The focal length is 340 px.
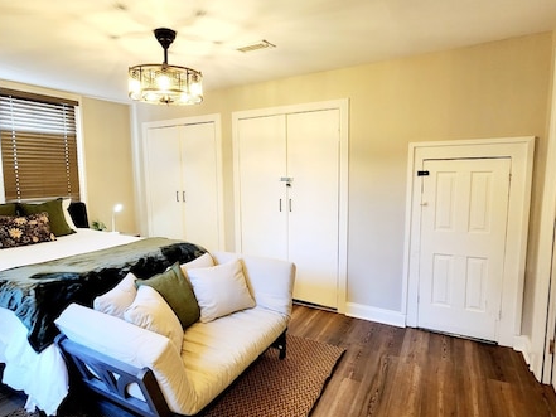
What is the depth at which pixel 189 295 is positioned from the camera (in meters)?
2.12

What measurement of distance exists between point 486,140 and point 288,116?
1.67 m

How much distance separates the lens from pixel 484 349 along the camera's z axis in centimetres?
274

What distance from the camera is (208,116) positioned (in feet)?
12.5

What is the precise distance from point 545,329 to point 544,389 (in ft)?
1.19

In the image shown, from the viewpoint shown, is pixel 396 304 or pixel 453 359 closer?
pixel 453 359

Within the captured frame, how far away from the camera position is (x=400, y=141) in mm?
2980

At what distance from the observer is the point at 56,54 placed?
2492 mm

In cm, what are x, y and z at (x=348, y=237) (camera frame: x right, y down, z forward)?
(65, 27, 326)

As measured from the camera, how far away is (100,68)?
2.86 m

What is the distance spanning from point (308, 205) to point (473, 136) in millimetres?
1471

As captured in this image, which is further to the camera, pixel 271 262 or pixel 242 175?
pixel 242 175

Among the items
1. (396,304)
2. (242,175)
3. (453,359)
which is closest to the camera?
(453,359)

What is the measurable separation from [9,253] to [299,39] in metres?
2.69

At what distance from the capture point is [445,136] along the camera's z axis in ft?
9.27

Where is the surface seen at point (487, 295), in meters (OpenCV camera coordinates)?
(1.61, 0.68, 2.81)

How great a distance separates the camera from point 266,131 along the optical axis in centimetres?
354

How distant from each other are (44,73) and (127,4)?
178 centimetres

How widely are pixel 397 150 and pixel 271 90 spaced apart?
1.38m

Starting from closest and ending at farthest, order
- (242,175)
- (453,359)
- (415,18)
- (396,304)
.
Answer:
(415,18), (453,359), (396,304), (242,175)

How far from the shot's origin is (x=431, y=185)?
9.52ft

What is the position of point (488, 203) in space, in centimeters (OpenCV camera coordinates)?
(158, -4, 274)

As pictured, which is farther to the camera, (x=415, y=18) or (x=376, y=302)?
(x=376, y=302)
